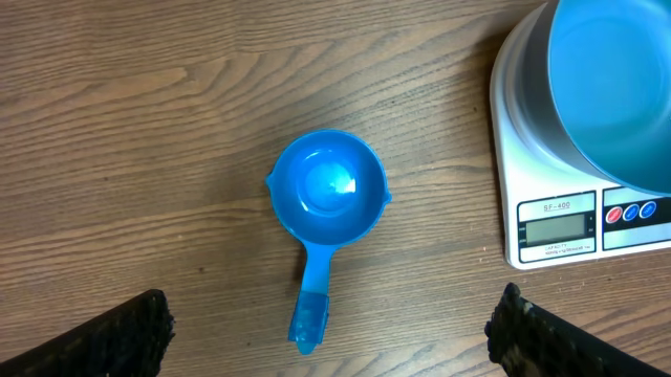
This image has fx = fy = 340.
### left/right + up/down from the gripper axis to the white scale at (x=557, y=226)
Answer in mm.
The alignment correction needed for the white scale at (x=557, y=226) in the gripper's frame is 188 mm right and 83 mm down.

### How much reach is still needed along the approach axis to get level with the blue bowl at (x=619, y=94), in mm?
The approach-axis offset between the TCP and the blue bowl at (x=619, y=94) is 196 mm.

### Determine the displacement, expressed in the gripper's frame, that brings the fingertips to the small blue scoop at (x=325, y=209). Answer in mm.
Measured from the fingertips in gripper coordinates, the small blue scoop at (x=325, y=209) lies 9 mm left, 75 mm down and 189 mm forward.

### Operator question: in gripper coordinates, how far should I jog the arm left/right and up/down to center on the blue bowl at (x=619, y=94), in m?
The alignment correction needed for the blue bowl at (x=619, y=94) in gripper coordinates is 0.219 m right and 0.023 m up.

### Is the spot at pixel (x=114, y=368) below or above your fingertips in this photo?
The spot at pixel (x=114, y=368) appears below the fingertips in the photo.

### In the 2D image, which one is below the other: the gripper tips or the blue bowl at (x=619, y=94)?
The gripper tips appear below the blue bowl at (x=619, y=94) in the 2D image.

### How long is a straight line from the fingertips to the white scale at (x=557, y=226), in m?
The distance separating the white scale at (x=557, y=226) from the fingertips is 0.269 m.

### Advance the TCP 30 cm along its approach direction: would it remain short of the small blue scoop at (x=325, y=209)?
No

